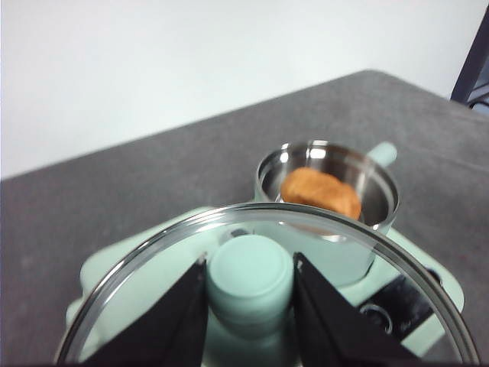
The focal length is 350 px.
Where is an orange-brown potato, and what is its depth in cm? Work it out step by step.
Pixel: (308, 186)
Endpoints: (284, 181), (359, 200)
Span in the image = √((359 − 284)² + (200 − 181)²) = 77 px
True span ≈ 8.5 cm
Depth = focal length × true span / span in the image = 350 × 8.5 / 77 = 38.6 cm
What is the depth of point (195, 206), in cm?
55.1
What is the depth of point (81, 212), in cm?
53.1
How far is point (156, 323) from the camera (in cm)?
8.0
